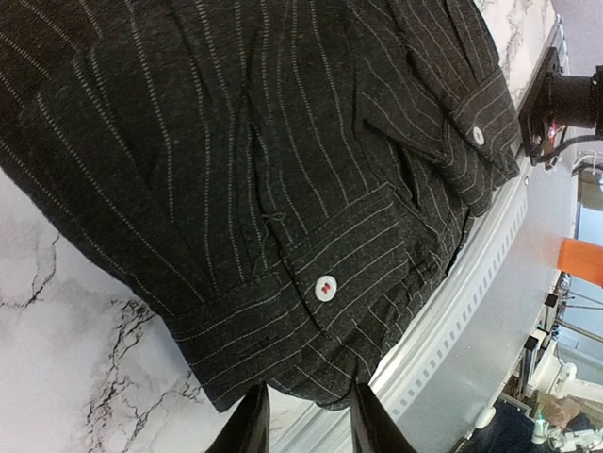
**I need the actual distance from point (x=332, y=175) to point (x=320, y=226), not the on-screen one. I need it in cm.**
Around 2.1 centimetres, point to point.

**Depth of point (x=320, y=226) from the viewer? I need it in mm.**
Around 127 millimetres.

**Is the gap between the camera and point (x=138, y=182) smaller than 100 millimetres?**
Yes

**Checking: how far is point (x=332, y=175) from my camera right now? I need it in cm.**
Roughly 12.4 centimetres.

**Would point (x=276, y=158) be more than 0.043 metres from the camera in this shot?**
Yes

